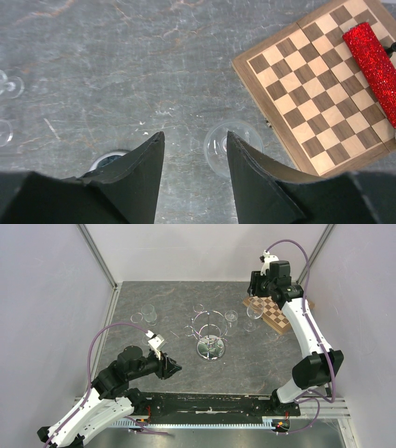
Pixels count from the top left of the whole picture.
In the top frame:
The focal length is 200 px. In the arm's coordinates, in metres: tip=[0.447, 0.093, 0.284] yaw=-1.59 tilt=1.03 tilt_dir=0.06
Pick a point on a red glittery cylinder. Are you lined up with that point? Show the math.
Red glittery cylinder: pixel (373, 61)
Where the gripper would land, going straight down: (214, 139)
Error right in the image ≈ 0.273 m
Error up in the image ≈ 0.128 m
Image right, in the arm's axes = (cos(yaw), sin(yaw)) = (cos(-1.59), sin(-1.59)) = (-0.019, -1.000)
Image up, in the arm's axes = (-sin(yaw), cos(yaw)) = (1.000, -0.019)
Move = error right × image right + error up × image up = 0.273 × (-0.019, -1.000) + 0.128 × (1.000, -0.019) = (0.123, -0.275) m
Goal = tip + move = (0.447, 0.093) + (0.123, -0.275) = (0.570, -0.182) m
Length of the move = √(0.123² + (-0.275)²) = 0.301 m
Lined up (within 0.02 m)? 0.301 ≥ 0.02, so no
